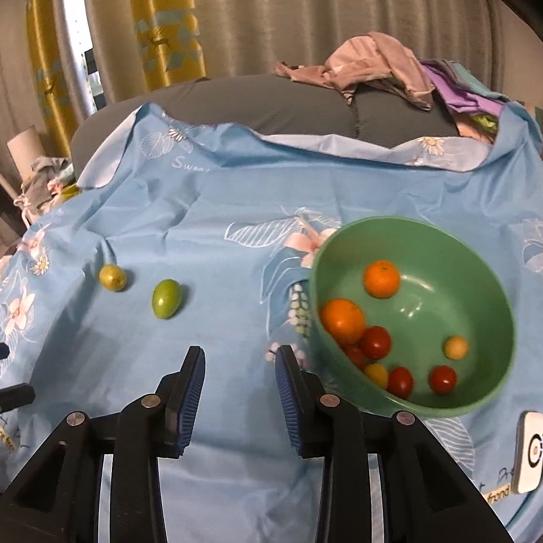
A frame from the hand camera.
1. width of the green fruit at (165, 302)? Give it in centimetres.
Approximately 3.3 centimetres.
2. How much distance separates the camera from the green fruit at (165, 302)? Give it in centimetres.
Approximately 26.5 centimetres.
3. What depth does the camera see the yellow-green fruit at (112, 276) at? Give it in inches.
Approximately 11.7 inches.
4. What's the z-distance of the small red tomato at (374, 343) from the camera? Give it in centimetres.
Approximately 20.3 centimetres.
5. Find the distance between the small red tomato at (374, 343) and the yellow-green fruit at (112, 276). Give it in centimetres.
Approximately 30.4 centimetres.
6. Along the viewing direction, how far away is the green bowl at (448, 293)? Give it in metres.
Approximately 0.223 metres.
